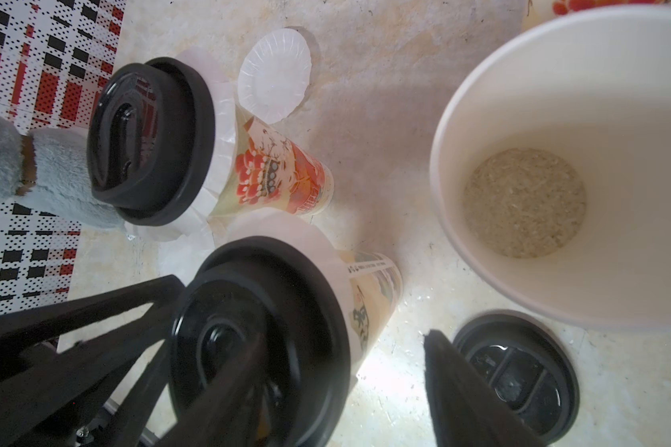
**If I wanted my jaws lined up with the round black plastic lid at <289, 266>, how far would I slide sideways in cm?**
left: 2.1 centimeters

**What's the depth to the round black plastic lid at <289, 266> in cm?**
roughly 10.4 centimeters

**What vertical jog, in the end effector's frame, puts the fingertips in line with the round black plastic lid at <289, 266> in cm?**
up: 2.1 centimeters

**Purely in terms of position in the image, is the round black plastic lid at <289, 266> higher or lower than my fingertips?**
higher

